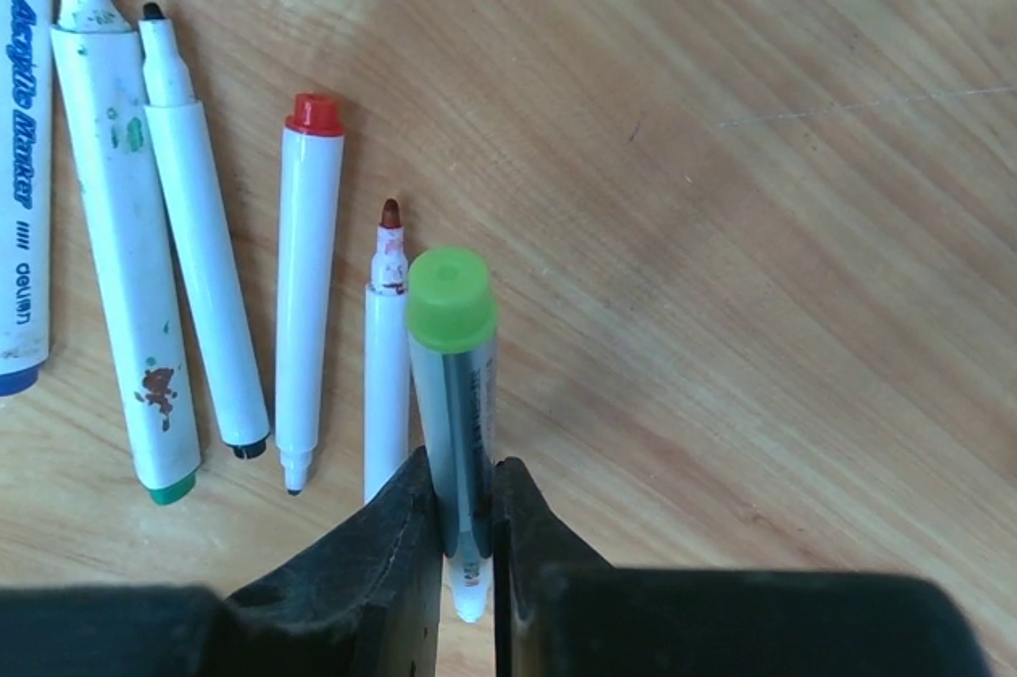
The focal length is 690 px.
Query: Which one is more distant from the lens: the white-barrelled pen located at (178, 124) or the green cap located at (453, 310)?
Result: white-barrelled pen
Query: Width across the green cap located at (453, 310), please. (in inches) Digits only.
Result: 0.4
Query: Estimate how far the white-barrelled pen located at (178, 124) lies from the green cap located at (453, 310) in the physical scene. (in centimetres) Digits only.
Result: 6.2
